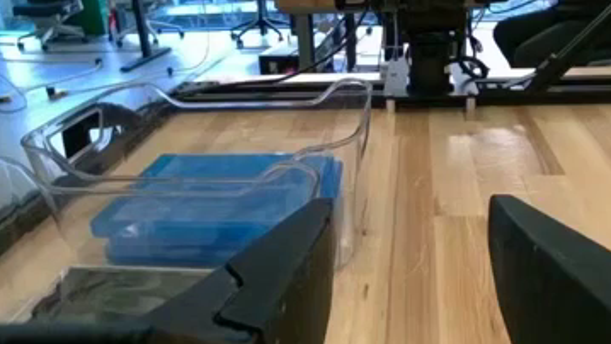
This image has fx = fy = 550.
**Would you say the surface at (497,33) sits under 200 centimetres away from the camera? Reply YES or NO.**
NO.

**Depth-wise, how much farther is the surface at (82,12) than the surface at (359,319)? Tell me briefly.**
My estimate is 446.2 centimetres.

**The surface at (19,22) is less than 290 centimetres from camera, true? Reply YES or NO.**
NO.

